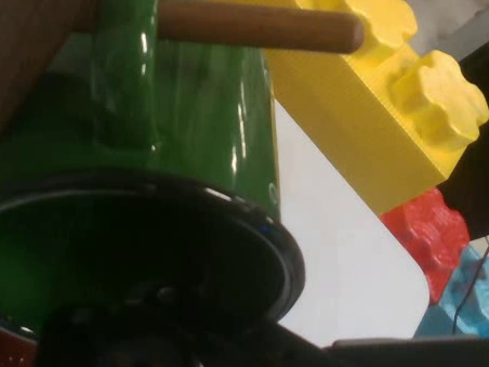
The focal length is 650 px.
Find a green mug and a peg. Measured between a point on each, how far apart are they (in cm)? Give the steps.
Green mug: pixel (158, 147), depth: about 14.0 cm
Peg: pixel (255, 27), depth: about 13.6 cm
Difference in the image plane: about 3.3 cm
Depth difference = 14.0 - 13.6 = 0.4 cm
Distance = sqrt(difference in the image plane^2 + depth difference^2) = sqrt(3.3^2 + 0.4^2) = 3.3 cm
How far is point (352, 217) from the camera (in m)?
0.55
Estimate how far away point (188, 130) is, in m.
0.15
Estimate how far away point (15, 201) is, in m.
0.13
